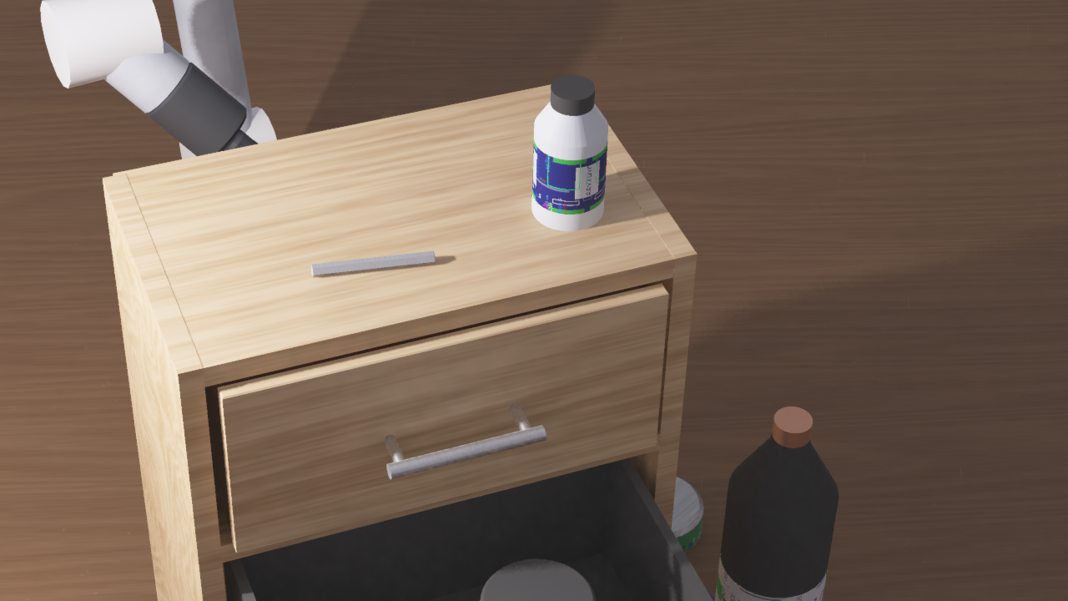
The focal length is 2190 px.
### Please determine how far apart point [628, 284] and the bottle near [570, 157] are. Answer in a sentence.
The segment joining point [628, 284] and the bottle near [570, 157] has a length of 0.10 m.

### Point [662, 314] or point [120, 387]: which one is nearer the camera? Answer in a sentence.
When point [662, 314] and point [120, 387] are compared by distance to the camera, the closer is point [662, 314].

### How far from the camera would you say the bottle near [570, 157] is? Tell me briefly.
The bottle near [570, 157] sits 1.49 m from the camera.

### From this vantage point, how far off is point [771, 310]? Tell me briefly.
The depth of point [771, 310] is 2.27 m.

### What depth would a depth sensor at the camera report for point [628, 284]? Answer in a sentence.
From the viewpoint of this photo, point [628, 284] is 1.51 m away.

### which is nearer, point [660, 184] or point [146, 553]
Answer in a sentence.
In the depth comparison of point [660, 184] and point [146, 553], the closer one is point [146, 553].

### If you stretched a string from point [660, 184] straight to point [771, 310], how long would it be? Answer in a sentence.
In the real scene, point [660, 184] and point [771, 310] are separated by 0.24 m, point to point.

